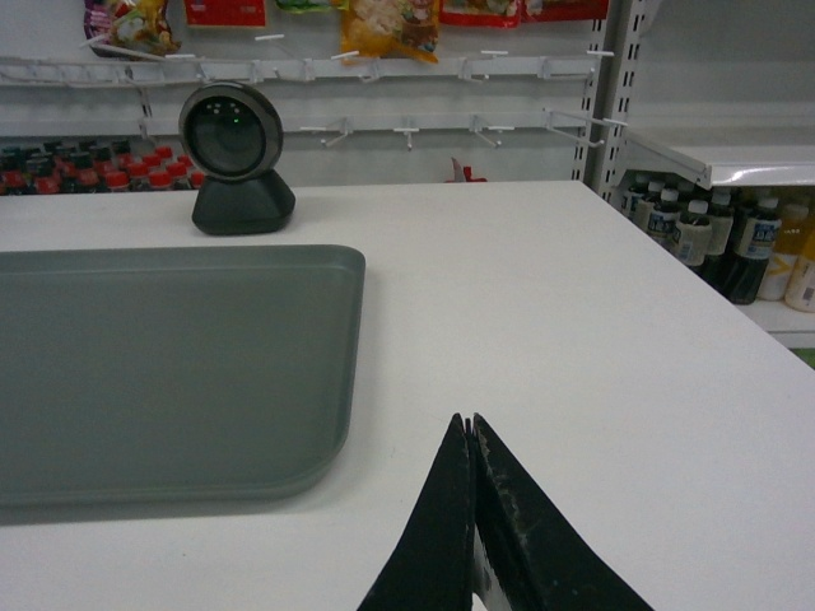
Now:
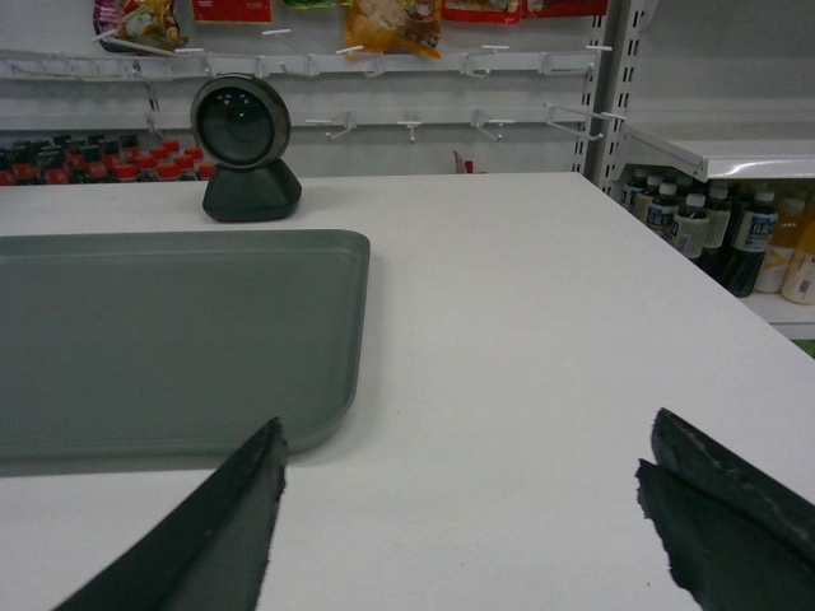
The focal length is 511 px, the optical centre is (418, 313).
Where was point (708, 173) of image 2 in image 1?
[711, 180]
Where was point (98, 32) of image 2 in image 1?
[89, 37]
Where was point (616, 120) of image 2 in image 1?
[617, 126]
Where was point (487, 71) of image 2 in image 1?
[485, 76]
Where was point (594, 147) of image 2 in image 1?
[594, 152]
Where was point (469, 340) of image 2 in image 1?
[469, 366]
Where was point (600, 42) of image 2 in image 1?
[600, 46]
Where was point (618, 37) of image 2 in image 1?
[618, 41]
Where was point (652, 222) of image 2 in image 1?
[654, 228]
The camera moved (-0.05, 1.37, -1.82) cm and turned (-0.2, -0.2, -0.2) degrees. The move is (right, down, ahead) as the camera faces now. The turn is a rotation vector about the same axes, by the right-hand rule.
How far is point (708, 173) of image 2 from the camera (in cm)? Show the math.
In image 1: (711, 180)
Lens distortion: small
Without the rotation = (711, 180) rotated by (0.2, 0.2, 0.2) degrees = (714, 179)
Shift in x = 714 − 708 = 6 px, too small to triangulate
Depth ≈ 79.2 cm
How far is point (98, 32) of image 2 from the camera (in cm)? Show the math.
In image 1: (89, 37)
Lens distortion: small
Without the rotation = (89, 37) rotated by (0.2, 0.2, 0.2) degrees = (92, 34)
Shift in x = 92 − 98 = -6 px, too small to triangulate
Depth ≈ 96.8 cm
